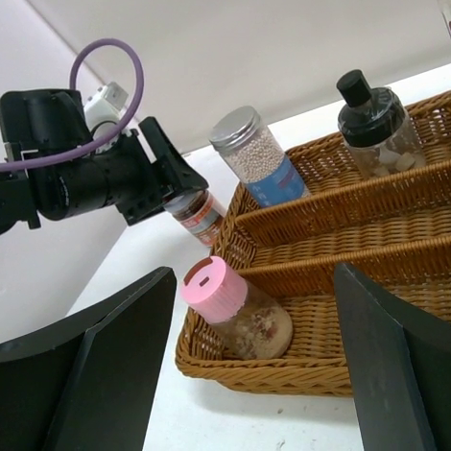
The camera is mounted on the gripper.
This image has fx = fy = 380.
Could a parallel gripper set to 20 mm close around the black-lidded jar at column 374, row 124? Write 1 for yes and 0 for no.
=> 0
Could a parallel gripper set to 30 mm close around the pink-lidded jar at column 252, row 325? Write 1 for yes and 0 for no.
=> 0
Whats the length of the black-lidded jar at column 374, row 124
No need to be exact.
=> 102 mm
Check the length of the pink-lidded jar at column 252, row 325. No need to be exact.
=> 116 mm
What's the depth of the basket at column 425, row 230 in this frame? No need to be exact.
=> 356 mm
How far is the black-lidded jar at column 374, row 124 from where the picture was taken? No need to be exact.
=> 334 mm
